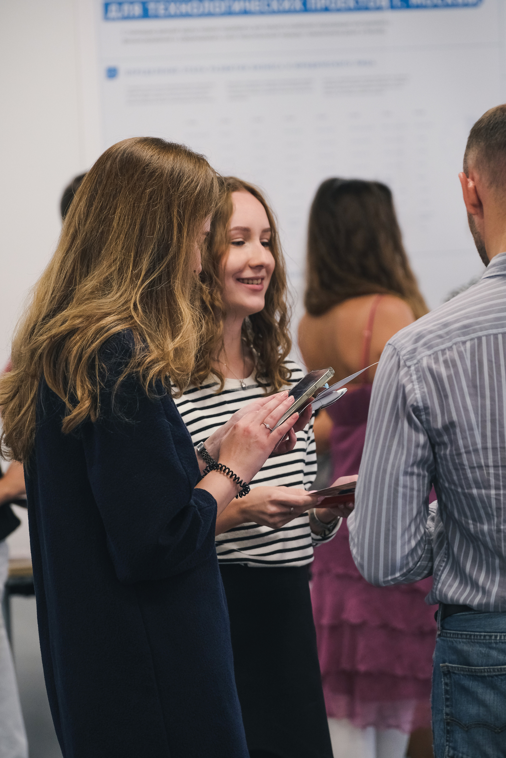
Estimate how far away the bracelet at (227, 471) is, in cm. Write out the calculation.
Edge pixels: (196, 446), (247, 494)
True size ≈ 10.7 cm
Size in the image = √((247 − 196)² + (494 − 446)²) = 70 px
Focal length ≈ 4830 px
Distance from the camera = focal length × true size ÷ size in the image = 4830 × 10.7 ÷ 70 = 738.3 cm
